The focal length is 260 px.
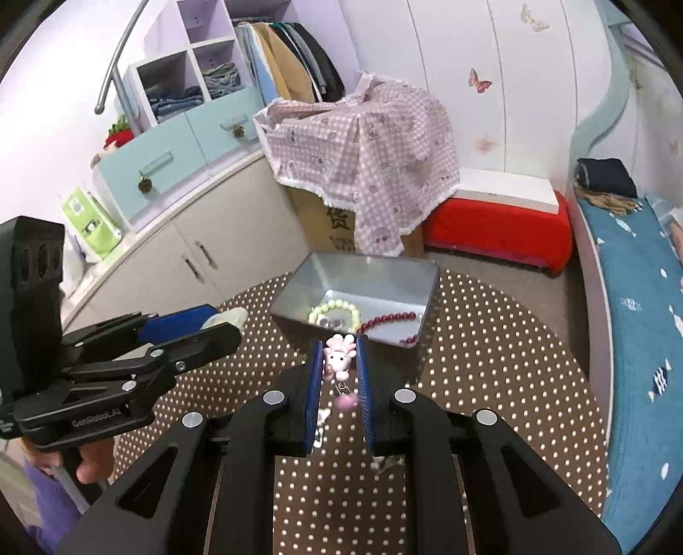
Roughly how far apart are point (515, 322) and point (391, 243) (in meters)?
0.657

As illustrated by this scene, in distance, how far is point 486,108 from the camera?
3.074ft

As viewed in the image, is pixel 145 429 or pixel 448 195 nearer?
pixel 145 429

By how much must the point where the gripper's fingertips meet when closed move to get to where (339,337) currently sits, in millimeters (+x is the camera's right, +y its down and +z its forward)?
(0, -9, 6)

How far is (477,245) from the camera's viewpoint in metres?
1.168

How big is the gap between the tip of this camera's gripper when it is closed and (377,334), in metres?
0.150

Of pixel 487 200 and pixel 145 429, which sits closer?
pixel 145 429

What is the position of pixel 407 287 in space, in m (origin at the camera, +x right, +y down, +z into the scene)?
(0.074, 0.003, 0.269)

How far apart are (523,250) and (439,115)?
747mm

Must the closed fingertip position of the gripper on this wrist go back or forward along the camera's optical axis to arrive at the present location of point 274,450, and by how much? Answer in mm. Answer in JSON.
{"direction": "back", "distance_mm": 65}

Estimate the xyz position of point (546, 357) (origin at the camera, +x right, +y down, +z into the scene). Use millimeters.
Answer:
(205, 71, 189)

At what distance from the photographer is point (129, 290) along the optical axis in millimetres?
625

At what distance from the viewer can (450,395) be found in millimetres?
203

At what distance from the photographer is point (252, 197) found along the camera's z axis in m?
0.950

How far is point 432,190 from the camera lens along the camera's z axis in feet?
3.430

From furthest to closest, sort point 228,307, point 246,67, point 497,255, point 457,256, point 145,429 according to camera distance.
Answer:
point 457,256
point 497,255
point 246,67
point 228,307
point 145,429

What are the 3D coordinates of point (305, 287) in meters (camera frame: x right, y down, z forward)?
(-0.034, 0.003, 0.294)

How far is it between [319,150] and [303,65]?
610mm

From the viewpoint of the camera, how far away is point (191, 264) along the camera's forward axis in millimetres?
794

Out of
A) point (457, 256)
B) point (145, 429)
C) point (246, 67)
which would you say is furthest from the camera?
point (457, 256)

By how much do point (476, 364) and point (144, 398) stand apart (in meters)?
0.251

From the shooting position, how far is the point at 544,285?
39.51 inches

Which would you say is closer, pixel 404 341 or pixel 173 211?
pixel 404 341

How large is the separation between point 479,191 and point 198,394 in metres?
1.237

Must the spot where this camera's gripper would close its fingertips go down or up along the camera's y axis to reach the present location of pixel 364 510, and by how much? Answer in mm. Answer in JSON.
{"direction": "down", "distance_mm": 140}

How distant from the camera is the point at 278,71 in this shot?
0.853 meters

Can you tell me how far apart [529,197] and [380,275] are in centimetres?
108.3
